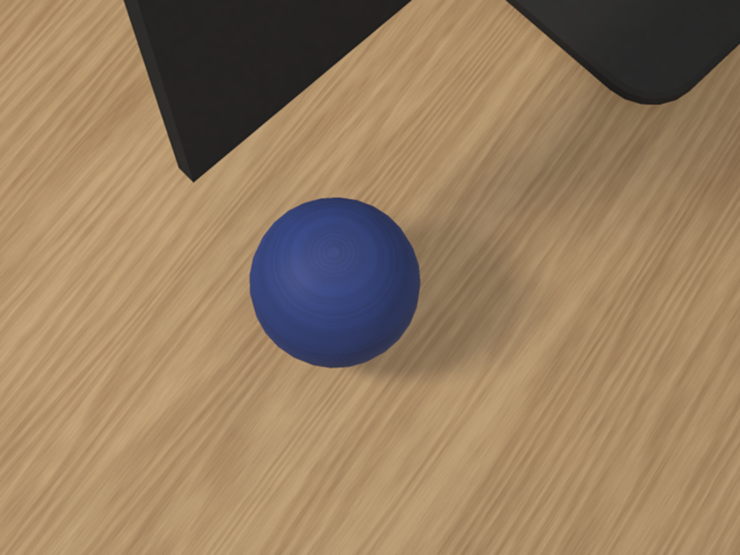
Operator: Looking at this photo, what's the depth of the ball near <334, 282>, in centimetres?
Robot: ~41.8 cm
Operator: Check whether pixel <183, 194> lies at a greater depth than pixel <332, 52>.
Robot: yes
Operator: Work out how far the ball near <334, 282> is from pixel <183, 194>. Answer in centimetres.
Robot: ~11.3 cm
Operator: Distance to pixel <391, 24> exceeds distance to pixel <327, 296> by how much, in centimetres?
Robot: ~11.2 cm
